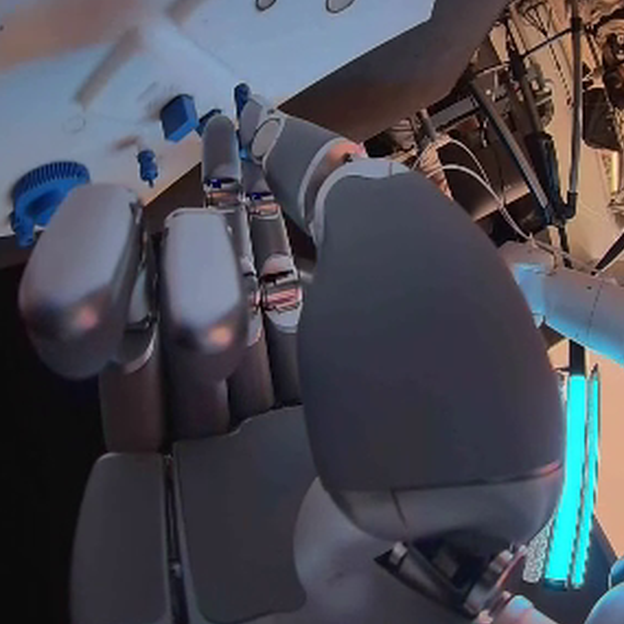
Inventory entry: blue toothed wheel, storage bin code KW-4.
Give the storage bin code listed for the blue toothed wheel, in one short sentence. The storage bin code is KW-4.
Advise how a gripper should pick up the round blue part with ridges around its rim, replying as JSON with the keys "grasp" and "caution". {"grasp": "close the fingers on opposite sides of the rim", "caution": "use gentle force so the ridges are not damaged"}
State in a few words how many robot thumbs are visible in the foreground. One thumb.
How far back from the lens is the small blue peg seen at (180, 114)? 15.3 cm
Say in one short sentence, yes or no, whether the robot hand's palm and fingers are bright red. No, the hand is grey.
